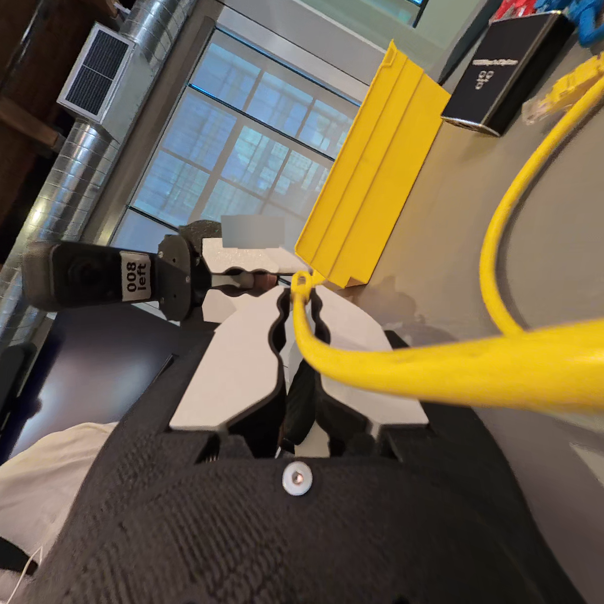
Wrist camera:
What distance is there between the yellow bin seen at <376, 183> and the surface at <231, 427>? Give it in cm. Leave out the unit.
32.2
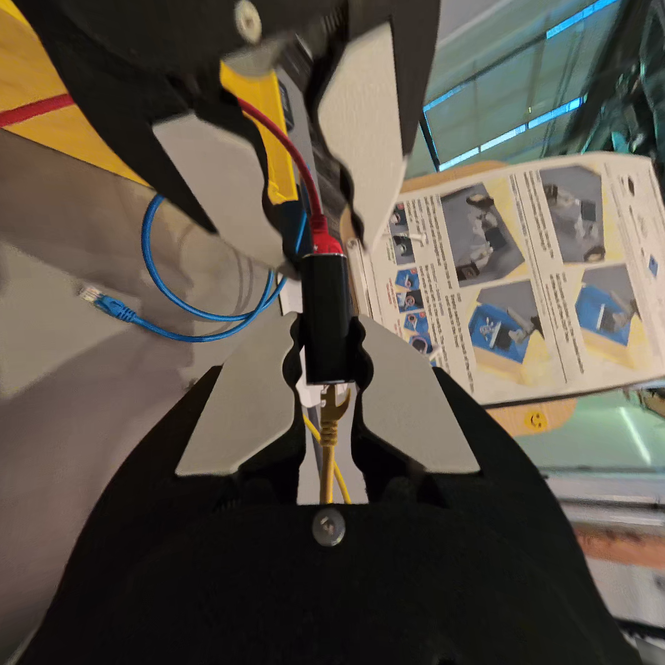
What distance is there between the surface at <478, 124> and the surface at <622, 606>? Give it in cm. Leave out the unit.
657.2
